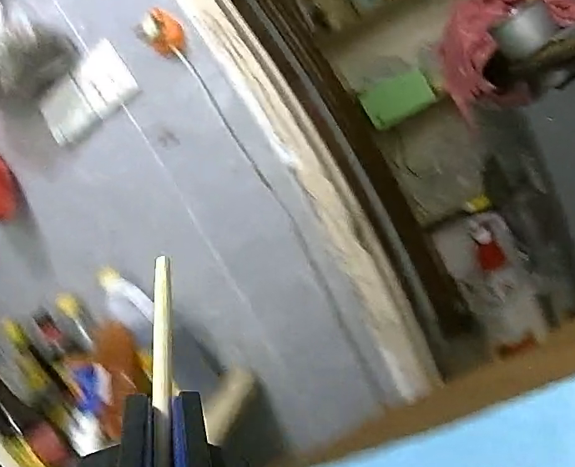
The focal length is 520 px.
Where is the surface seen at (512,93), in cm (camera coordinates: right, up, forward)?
(54.7, 32.7, 110.2)

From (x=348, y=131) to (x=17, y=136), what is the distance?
51.29 inches

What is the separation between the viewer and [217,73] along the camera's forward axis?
675 millimetres

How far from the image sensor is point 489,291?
1.591 meters

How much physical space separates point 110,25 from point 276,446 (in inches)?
28.75

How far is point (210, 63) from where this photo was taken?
2.211ft

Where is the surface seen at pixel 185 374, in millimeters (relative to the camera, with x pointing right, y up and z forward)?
(-147, -209, 733)

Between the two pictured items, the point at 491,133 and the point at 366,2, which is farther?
the point at 366,2

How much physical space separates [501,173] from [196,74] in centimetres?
110.0

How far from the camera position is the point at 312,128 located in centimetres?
71.4

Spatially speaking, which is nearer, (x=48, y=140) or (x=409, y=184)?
(x=48, y=140)

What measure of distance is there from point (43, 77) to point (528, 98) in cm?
90.6

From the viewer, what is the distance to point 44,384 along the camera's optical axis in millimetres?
795

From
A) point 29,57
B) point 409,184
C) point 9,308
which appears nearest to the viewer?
point 29,57

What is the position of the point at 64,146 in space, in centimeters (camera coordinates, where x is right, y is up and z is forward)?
(-34.8, 14.5, 75.5)

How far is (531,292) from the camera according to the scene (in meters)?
1.562

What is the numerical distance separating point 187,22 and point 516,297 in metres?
1.352

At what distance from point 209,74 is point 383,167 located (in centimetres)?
128.9

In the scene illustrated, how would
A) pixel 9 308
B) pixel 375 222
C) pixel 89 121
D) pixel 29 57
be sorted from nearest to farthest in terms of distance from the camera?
pixel 29 57 < pixel 89 121 < pixel 375 222 < pixel 9 308

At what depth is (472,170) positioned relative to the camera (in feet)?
6.105

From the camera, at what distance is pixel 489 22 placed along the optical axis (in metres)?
1.416

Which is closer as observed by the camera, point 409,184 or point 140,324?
point 140,324

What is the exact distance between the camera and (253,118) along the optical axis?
2.253 ft
